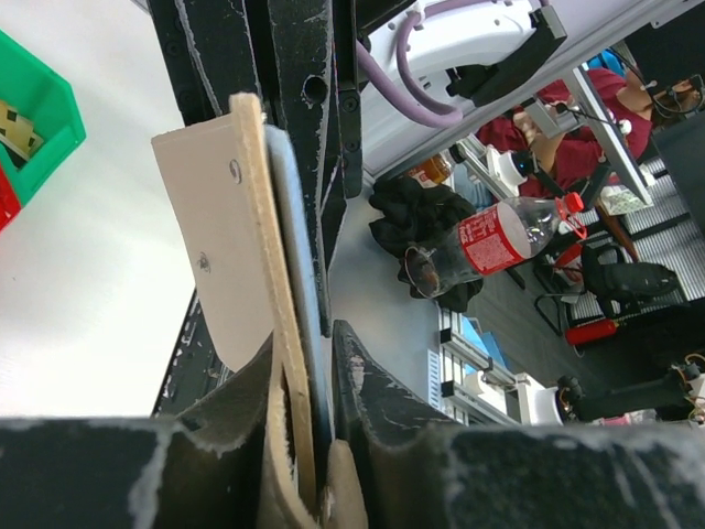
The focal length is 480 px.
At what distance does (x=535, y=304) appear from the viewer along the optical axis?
13.129 feet

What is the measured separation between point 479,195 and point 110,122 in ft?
3.881

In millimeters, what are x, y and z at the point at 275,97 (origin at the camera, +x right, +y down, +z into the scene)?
(-26, -56, 158)

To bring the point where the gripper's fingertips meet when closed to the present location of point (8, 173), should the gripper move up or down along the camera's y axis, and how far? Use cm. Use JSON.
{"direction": "up", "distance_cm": 10.0}

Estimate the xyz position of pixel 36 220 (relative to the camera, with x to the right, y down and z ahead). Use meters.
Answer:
(-0.320, -0.044, 0.458)

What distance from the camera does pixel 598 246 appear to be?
409.2cm

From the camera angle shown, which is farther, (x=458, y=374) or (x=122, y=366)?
(x=458, y=374)

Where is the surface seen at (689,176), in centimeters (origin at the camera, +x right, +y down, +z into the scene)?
(264.5, -69.2, 392.2)

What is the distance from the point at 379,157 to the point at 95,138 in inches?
21.54

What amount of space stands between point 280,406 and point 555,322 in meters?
4.494

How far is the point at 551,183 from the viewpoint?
1.505m

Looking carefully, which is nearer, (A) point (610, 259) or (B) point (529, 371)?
(B) point (529, 371)

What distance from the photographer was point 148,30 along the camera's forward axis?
682 mm

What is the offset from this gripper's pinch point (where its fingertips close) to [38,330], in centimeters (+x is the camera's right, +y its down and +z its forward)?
(-28.1, 4.2, 27.3)

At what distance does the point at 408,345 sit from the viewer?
0.855 metres

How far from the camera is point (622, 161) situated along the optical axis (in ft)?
3.319

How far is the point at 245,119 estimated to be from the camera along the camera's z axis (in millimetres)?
76

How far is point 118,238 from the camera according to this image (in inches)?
20.45

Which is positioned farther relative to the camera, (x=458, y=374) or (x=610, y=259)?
(x=610, y=259)

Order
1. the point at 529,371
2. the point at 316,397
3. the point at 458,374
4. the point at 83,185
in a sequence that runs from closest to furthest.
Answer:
the point at 316,397
the point at 83,185
the point at 458,374
the point at 529,371

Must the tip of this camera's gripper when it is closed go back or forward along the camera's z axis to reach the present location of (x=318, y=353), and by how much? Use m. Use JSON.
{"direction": "back", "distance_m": 0.060}

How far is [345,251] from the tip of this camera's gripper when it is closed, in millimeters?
681

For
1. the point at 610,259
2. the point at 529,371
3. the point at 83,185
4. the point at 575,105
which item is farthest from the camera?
the point at 610,259

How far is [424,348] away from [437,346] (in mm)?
48

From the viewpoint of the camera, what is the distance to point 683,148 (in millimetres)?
3985

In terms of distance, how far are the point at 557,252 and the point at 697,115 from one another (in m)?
1.485

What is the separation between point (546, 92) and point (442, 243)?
44.8 cm
